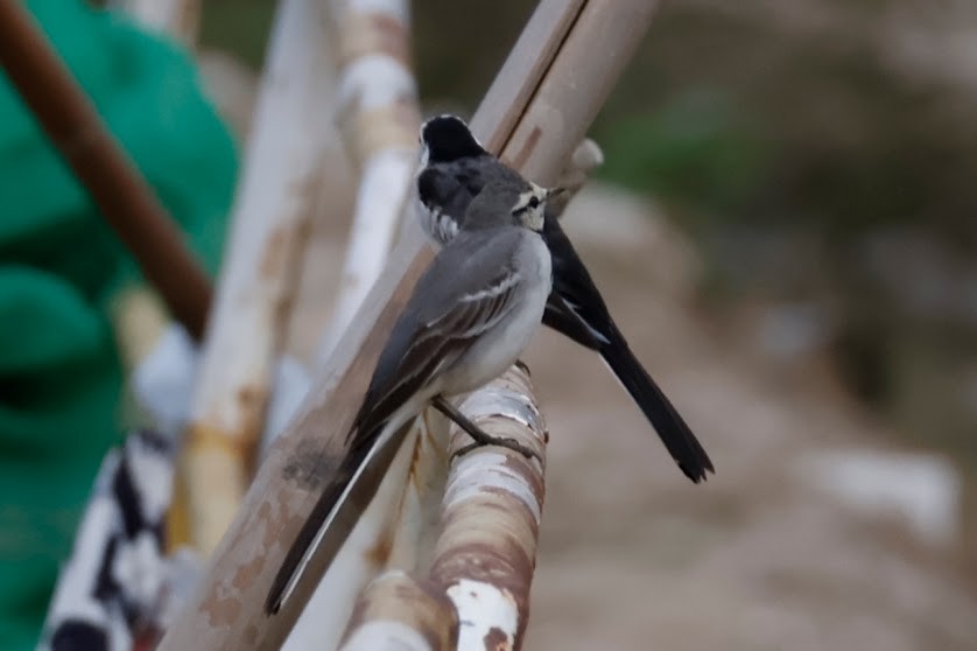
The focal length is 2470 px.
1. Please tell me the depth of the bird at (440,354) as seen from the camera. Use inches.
32.1 inches
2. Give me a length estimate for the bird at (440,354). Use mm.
170 millimetres
